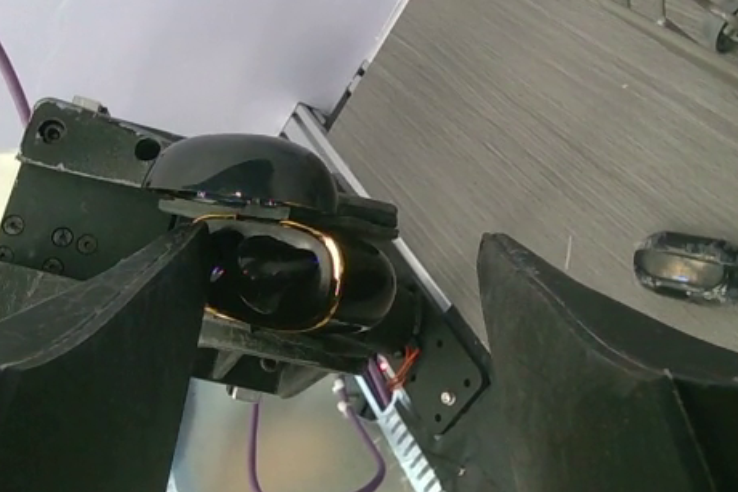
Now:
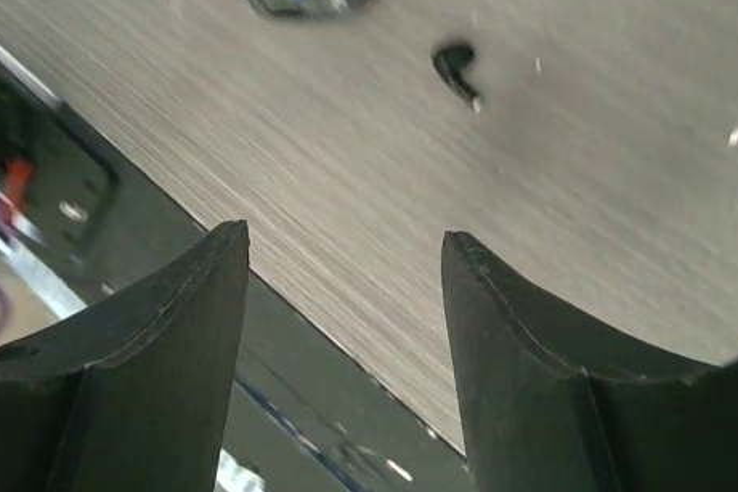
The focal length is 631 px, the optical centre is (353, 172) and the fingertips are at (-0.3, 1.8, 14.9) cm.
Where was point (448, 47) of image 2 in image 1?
out of view
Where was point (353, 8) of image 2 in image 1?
[733, 302]
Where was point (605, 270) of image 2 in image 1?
out of view
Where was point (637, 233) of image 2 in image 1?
out of view
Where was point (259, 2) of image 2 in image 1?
[644, 276]
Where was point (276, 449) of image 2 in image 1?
out of view
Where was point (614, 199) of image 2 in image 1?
out of view
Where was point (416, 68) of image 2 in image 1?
out of view
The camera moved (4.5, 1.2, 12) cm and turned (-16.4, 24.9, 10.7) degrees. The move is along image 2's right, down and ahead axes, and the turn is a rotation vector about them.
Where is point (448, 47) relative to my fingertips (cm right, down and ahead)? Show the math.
Same point in image 1: out of view, so can't triangulate
Depth by eye ≈ 27.8 cm
Right of the camera = (x - centre x) · depth / focal length = (448 - 353) · 27.8 / 631 = 4.2 cm
Down from the camera = (y - centre y) · depth / focal length = (47 - 172) · 27.8 / 631 = -5.5 cm
Offset = (right, down, depth) - fingertips = (4.2, -5.5, 27.8) - (-0.3, 1.8, 14.9) = (4.5, -7.3, 12.9) cm
If I closed now, would that point be between the fingertips? no
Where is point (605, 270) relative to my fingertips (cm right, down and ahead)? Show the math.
Same point in image 1: out of view, so can't triangulate
Depth by eye ≈ 26.4 cm
Right of the camera = (x - centre x) · depth / focal length = (605 - 353) · 26.4 / 631 = 10.5 cm
Down from the camera = (y - centre y) · depth / focal length = (270 - 172) · 26.4 / 631 = 4.1 cm
Offset = (right, down, depth) - fingertips = (10.5, 4.1, 26.4) - (-0.3, 1.8, 14.9) = (10.8, 2.3, 11.5) cm
If I closed now, would that point be between the fingertips? no
